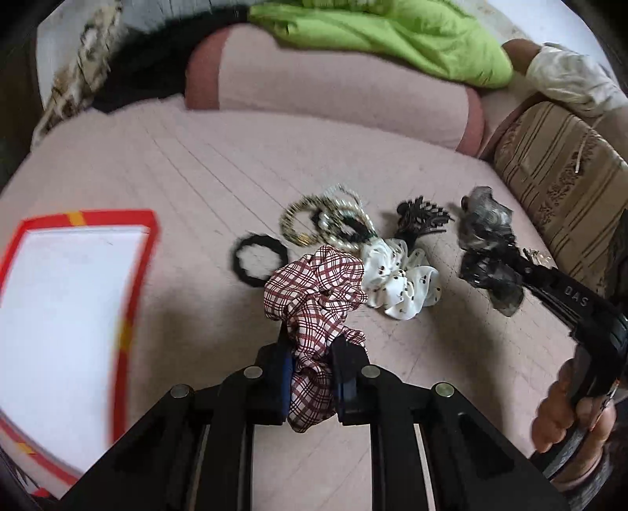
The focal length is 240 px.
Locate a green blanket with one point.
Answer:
(392, 35)

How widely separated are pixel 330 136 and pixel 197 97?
32.9cm

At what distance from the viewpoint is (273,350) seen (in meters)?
0.091

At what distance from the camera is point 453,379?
0.183 metres

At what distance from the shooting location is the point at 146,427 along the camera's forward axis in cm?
4.6

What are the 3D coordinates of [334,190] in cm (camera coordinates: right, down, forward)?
(2.8, -9.3, 30.4)

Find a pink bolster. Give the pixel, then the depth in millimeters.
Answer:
(334, 98), 445 millimeters

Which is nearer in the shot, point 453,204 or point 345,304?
point 345,304

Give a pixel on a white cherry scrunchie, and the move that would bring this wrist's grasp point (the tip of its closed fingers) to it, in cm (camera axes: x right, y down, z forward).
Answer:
(400, 279), offset (7.5, -2.1, 6.6)

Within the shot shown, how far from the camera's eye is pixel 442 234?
11.87 inches

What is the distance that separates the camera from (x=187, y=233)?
22.4 cm

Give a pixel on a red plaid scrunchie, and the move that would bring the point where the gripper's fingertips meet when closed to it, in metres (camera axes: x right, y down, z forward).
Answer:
[314,291], offset (0.001, -0.022, -0.018)

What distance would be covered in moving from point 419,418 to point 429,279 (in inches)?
6.49

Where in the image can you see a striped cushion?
(565, 188)

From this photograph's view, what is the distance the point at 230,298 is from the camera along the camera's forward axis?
19.6cm

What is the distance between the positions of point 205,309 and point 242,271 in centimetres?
4.9

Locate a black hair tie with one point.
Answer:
(257, 261)

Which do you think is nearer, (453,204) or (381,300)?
(381,300)

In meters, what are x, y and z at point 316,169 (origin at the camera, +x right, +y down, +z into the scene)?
(0.005, -0.132, 0.324)

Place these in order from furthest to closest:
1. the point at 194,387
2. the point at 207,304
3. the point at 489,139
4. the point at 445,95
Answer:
the point at 489,139 > the point at 445,95 > the point at 207,304 > the point at 194,387

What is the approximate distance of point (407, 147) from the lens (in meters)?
0.449

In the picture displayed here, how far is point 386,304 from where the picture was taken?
0.677 ft

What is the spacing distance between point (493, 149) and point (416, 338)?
2.296 ft
